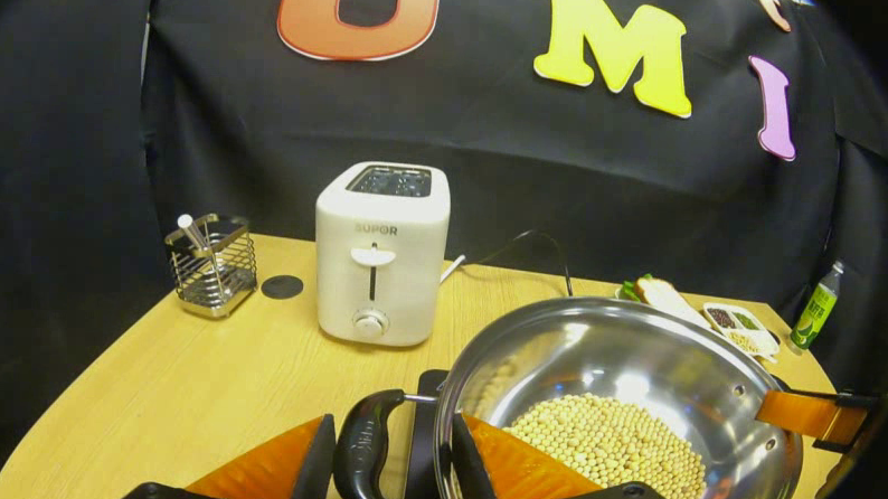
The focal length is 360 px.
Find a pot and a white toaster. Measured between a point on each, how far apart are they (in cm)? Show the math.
Pot: at (583, 345), depth: about 24.5 cm
White toaster: at (385, 205), depth: about 29.4 cm
Offset in the image plane: about 19.9 cm
Depth offset = 29.4 - 24.5 = 4.9 cm
Straight-line distance = sqrt(offset in the image plane^2 + depth offset^2) = sqrt(19.9^2 + 4.9^2) = 20.5 cm
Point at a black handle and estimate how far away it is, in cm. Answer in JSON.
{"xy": [359, 457], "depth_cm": 12.2}
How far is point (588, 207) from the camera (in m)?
0.58
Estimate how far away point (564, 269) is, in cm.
62.7
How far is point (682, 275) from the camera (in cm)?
59.2
